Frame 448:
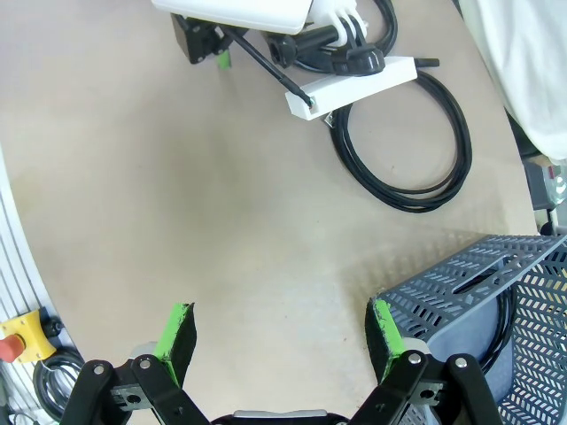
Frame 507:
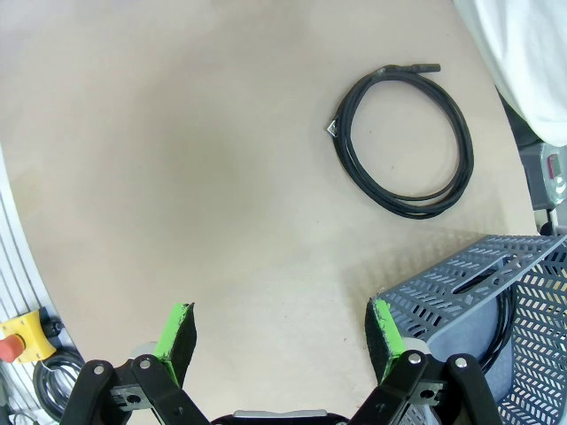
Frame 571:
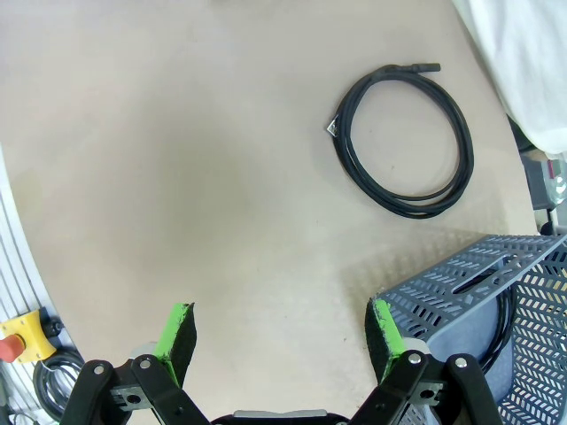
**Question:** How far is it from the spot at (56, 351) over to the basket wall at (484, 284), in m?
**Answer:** It's about 0.580 m.

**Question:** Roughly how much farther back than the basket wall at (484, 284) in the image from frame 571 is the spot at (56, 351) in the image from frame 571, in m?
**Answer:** Approximately 0.158 m.

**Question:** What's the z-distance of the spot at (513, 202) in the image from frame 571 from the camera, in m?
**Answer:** Around 0.347 m.

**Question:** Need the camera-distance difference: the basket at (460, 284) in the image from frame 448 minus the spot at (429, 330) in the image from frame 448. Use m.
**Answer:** 0.041 m farther.

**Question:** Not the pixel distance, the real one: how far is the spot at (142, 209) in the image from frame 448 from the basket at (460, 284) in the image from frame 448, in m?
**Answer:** roughly 0.304 m

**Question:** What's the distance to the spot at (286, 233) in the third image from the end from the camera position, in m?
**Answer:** I'd estimate 0.306 m.

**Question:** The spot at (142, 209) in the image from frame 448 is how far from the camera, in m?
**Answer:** Estimated at 0.285 m.

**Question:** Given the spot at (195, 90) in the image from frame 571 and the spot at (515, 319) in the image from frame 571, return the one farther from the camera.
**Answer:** The spot at (515, 319) in the image from frame 571 is farther.

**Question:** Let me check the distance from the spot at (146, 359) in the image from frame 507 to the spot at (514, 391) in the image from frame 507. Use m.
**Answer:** Estimated: 0.534 m.

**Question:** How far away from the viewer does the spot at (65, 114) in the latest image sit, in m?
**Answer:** The spot at (65, 114) in the latest image sits about 0.266 m away.

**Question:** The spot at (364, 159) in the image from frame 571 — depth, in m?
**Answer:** Somewhere near 0.313 m.

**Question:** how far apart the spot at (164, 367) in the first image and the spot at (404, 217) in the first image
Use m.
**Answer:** The distance is about 0.291 m.

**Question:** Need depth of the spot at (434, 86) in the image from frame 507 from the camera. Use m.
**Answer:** 0.310 m.

